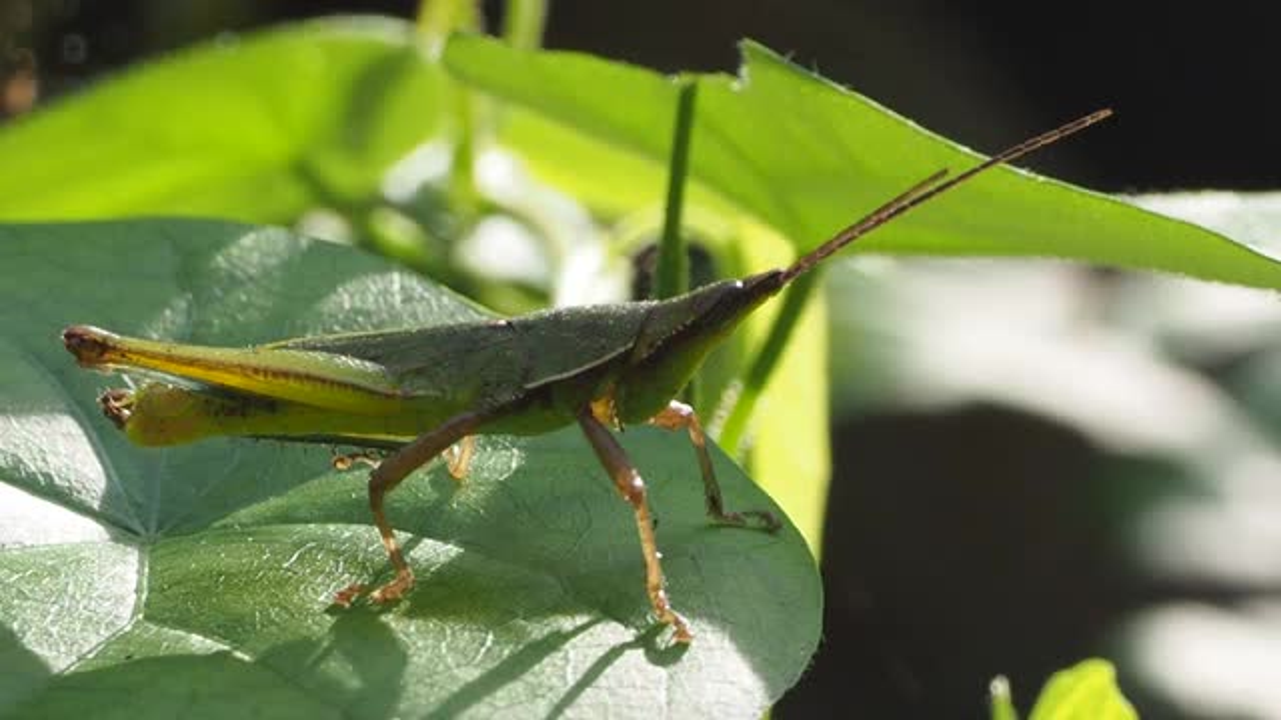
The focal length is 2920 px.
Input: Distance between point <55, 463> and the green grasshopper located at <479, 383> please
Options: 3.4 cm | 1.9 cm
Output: 1.9 cm
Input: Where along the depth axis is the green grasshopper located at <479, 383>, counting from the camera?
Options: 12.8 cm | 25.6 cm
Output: 12.8 cm
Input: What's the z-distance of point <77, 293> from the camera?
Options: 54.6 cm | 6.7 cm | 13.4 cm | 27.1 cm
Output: 13.4 cm
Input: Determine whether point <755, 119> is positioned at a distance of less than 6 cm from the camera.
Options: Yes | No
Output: No
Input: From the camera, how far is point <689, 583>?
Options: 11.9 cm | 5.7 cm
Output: 11.9 cm
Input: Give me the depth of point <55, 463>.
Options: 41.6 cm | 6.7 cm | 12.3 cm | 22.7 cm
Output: 12.3 cm
